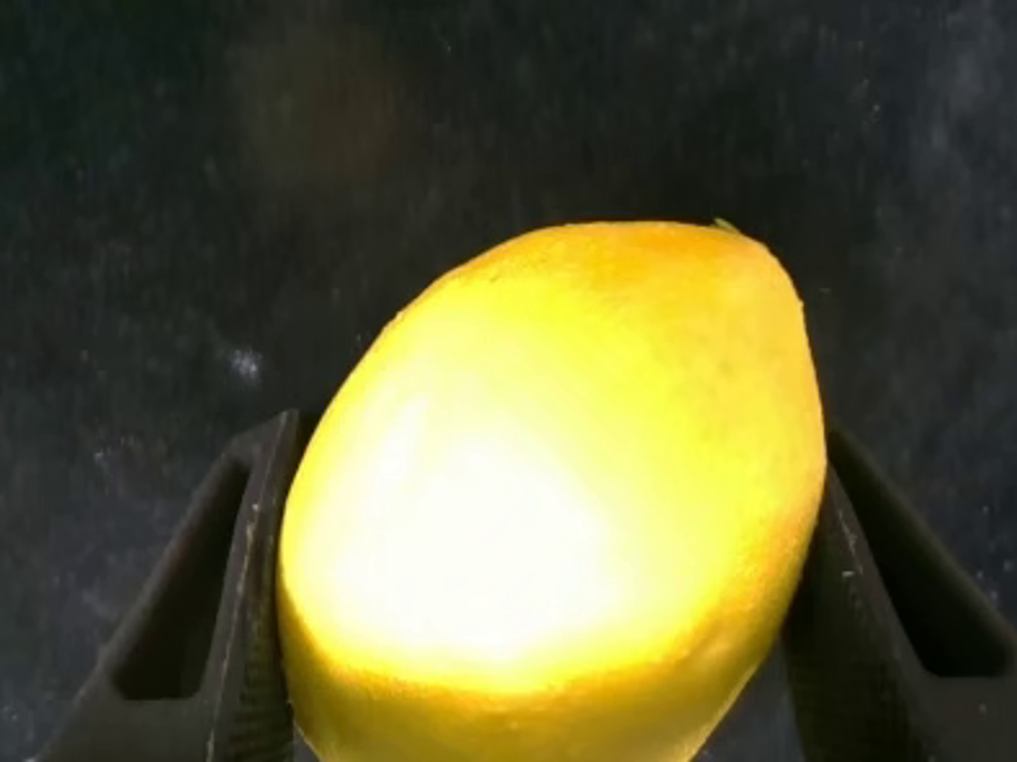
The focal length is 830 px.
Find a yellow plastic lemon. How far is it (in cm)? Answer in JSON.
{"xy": [557, 490], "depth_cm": 8.3}
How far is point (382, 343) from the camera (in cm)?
9.8
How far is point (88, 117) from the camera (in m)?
0.115
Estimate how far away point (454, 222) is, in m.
0.129
